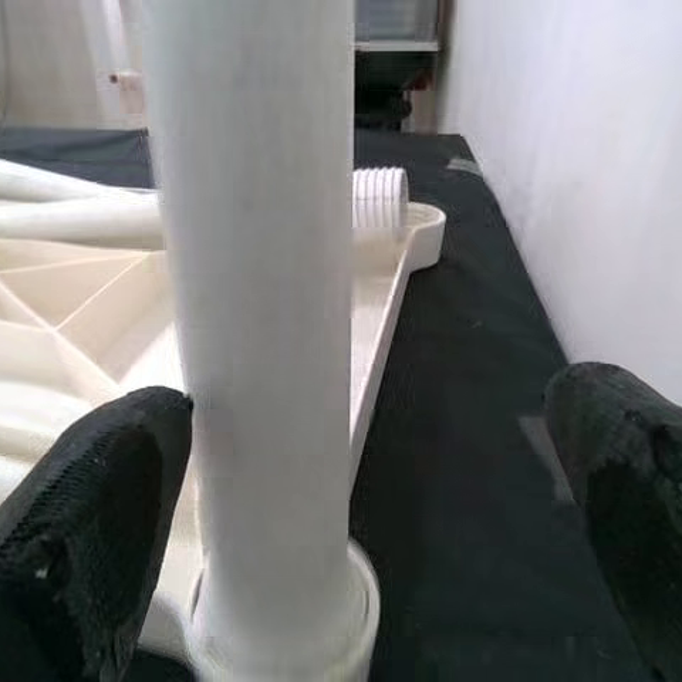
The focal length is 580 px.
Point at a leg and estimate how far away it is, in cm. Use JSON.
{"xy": [260, 284], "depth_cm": 9.0}
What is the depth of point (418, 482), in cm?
26.8
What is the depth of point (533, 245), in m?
0.472
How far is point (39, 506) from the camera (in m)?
0.063
